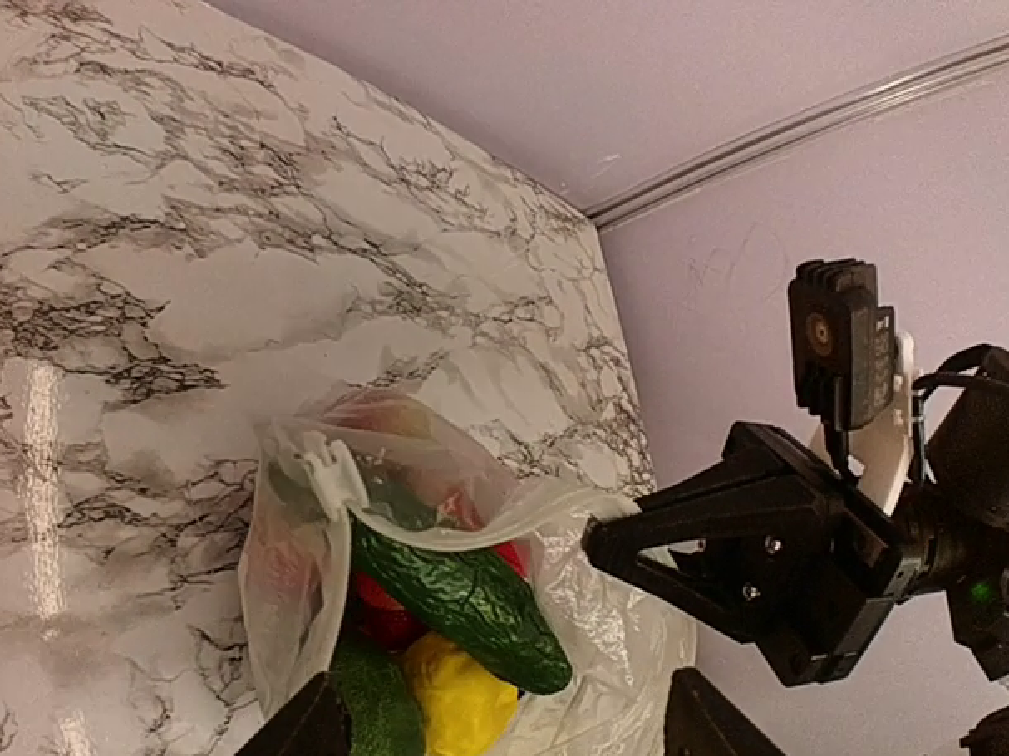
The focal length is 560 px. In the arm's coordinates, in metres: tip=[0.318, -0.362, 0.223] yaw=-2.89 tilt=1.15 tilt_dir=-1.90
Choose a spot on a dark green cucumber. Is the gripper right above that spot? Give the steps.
Dark green cucumber: pixel (466, 597)
Going straight down, the gripper lands at: (156, 646)
Gap right in the picture ~ 0.082 m
Gap up in the picture ~ 0.033 m
Picture right, in the arm's axes = (cos(yaw), sin(yaw)) = (cos(-2.89), sin(-2.89)) = (-0.969, -0.249)
Picture up, in the arm's axes = (-sin(yaw), cos(yaw)) = (0.249, -0.969)
Move = gap right * picture right + gap up * picture up = 0.082 * (-0.969, -0.249) + 0.033 * (0.249, -0.969) = (-0.071, -0.052) m
Goal = tip + move = (0.318, -0.362) + (-0.071, -0.052) = (0.247, -0.414) m
Distance to move = sqrt((-0.071)**2 + (-0.052)**2) = 0.088 m
Lined up (within 0.02 m)? 0.088 >= 0.02, so no
